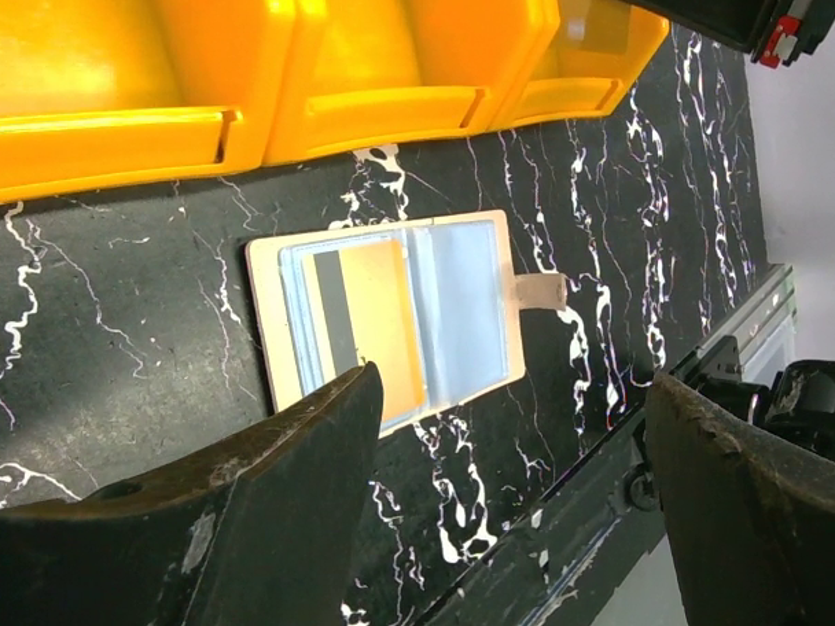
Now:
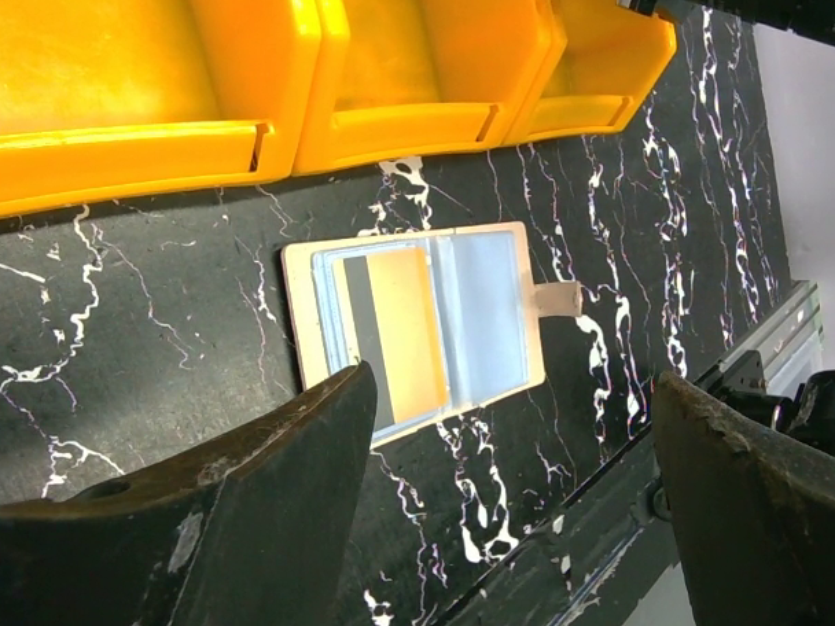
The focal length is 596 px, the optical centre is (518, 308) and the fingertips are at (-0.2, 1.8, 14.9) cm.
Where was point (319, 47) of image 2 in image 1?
[293, 26]
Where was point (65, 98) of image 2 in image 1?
out of view
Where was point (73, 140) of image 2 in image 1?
[9, 129]
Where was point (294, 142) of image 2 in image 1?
[265, 130]
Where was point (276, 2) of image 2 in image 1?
out of view
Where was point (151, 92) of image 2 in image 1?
[102, 72]
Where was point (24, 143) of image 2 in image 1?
out of view
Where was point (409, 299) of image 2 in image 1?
[385, 295]
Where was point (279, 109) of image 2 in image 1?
[248, 94]
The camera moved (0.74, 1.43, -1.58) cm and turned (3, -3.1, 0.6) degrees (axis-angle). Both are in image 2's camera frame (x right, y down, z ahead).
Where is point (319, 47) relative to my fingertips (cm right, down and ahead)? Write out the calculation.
Match in image 1: (293, 26)
Lens distortion: small
Without the rotation = (293, 26) rotated by (-3, 3.1, -0.6) degrees = (331, 70)
Shift in y = 70 - 47 = 23 px
Pixels from centre = 70 - 308 = -238 px
Depth = (focal length * move down - pixels from centre * move ahead) / shift = (596 * 1.43 - (-238) * (-1.58)) / 23 = (852.28 - 376.04) / 23 = 476.24 / 23 = 20.7 cm
Right of the camera = (x - centre x) * depth / focal length = (319 - 518) * 20.7 / 596 = -6.9 cm
Down from the camera = (y - centre y) * depth / focal length = (47 - 308) * 20.7 / 596 = -9.1 cm
Offset = (right, down, depth) - fingertips = (-6.9, -9.1, 20.7) - (-0.2, 1.8, 14.9) = (-6.7, -10.9, 5.8) cm
If I closed now, would that point be between the fingertips? no
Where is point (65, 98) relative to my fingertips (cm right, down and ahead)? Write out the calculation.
Match in image 1: out of view, so can't triangulate
Estimated depth ~ 21.0 cm
Right of the camera ~ -16.2 cm
Down from the camera ~ -7.5 cm
Offset = (right, down, depth) - fingertips = (-16.2, -7.5, 21.0) - (-0.2, 1.8, 14.9) = (-16.0, -9.3, 6.1) cm
If I closed now, would that point be between the fingertips? no
